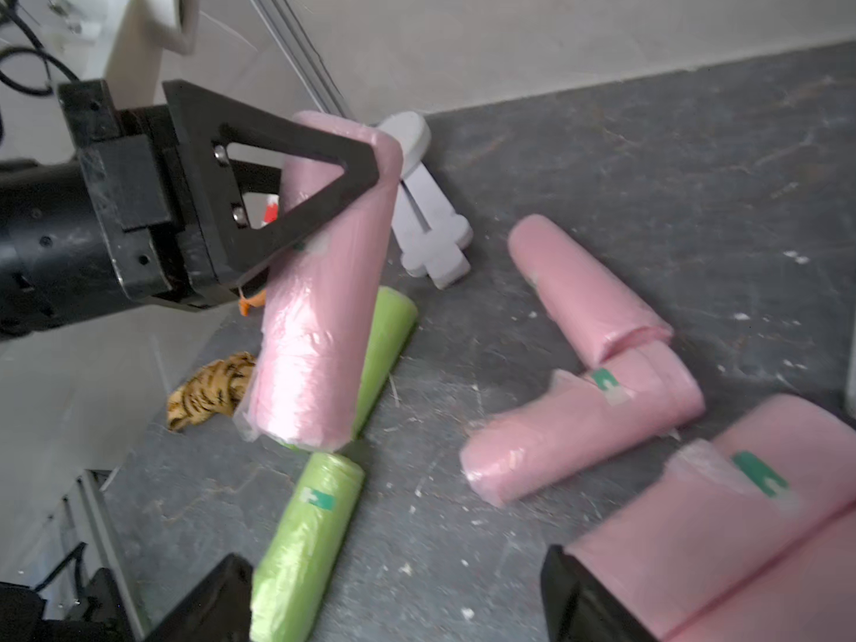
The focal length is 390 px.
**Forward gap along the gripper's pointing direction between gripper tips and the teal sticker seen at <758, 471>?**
7.9 cm

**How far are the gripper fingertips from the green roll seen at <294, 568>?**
23.3 cm

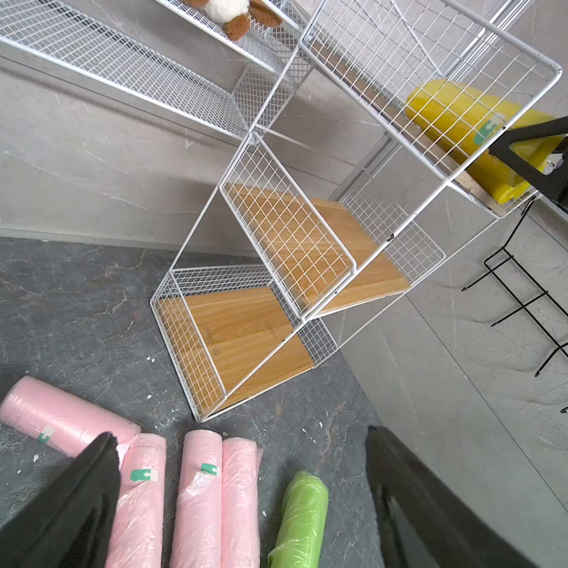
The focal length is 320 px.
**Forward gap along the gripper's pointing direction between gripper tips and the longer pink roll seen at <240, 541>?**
12.1 cm

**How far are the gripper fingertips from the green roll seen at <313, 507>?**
39.8 cm

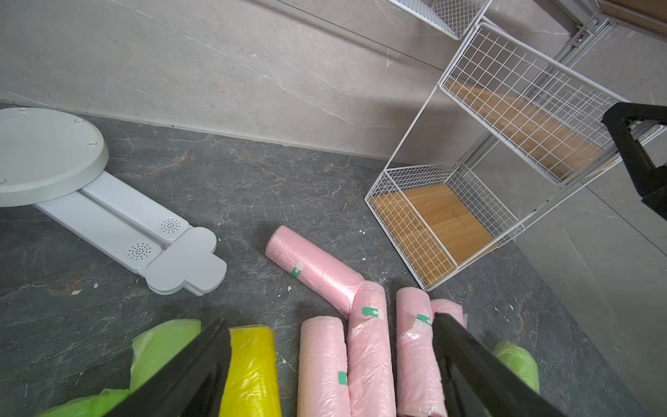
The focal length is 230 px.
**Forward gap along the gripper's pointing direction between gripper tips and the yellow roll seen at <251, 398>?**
3.9 cm

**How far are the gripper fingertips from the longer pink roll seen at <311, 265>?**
20.6 cm

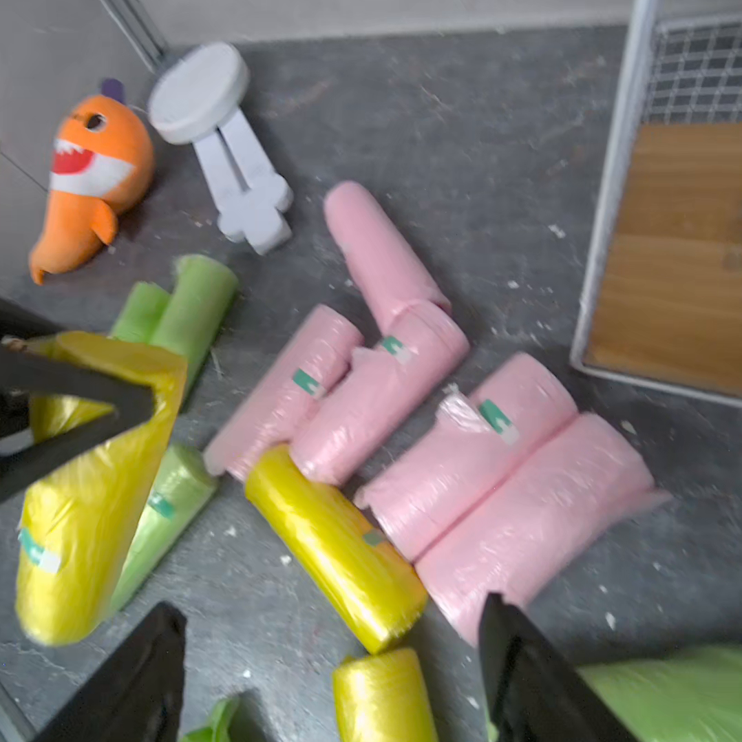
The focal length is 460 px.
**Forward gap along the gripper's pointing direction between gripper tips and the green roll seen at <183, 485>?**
20.4 cm

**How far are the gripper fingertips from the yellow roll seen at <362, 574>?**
18.5 cm

